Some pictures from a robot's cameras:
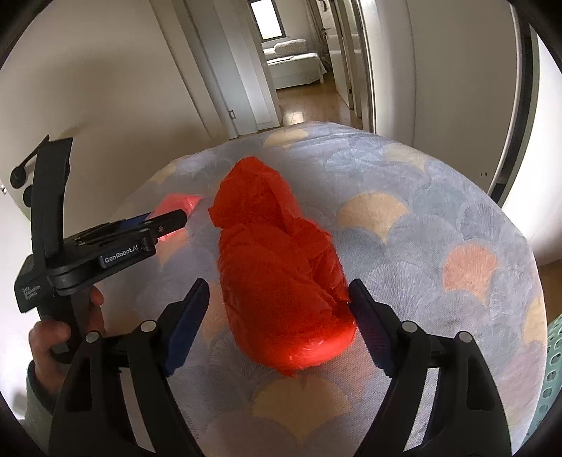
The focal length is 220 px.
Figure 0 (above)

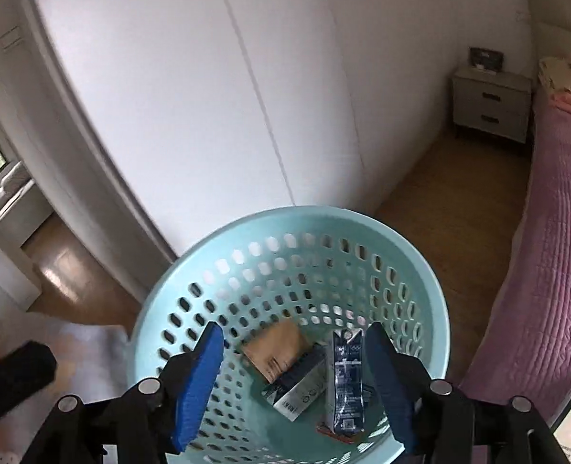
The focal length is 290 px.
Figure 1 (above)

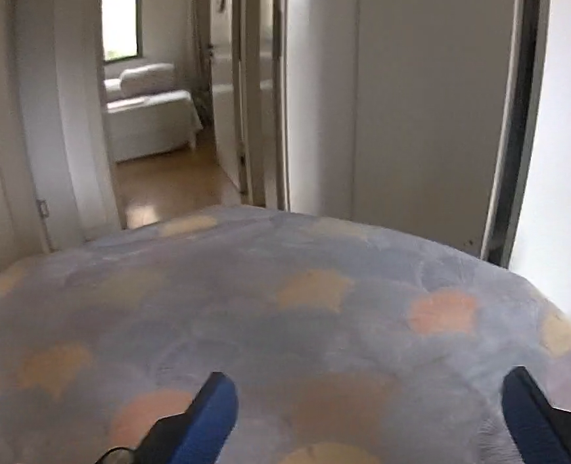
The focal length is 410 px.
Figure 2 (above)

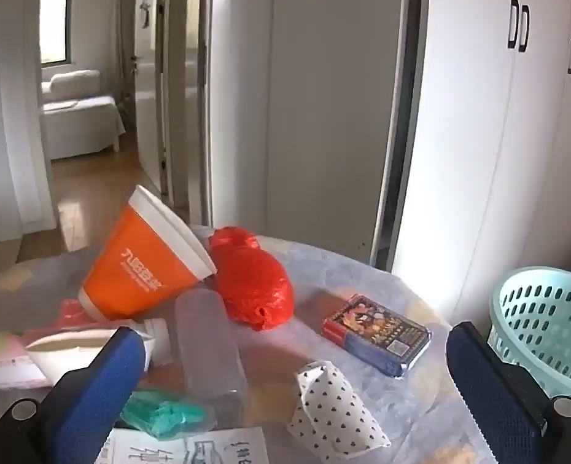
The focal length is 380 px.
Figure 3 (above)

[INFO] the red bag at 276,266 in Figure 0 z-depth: 3.9 in
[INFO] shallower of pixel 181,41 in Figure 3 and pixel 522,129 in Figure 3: pixel 522,129 in Figure 3
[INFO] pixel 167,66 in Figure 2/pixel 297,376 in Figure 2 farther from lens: pixel 167,66 in Figure 2
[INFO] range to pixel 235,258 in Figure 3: 13.8 in
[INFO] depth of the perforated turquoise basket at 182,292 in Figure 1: 11.0 in
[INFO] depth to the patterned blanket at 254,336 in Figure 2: 9.6 in
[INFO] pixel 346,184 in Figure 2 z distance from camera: 43.2 in
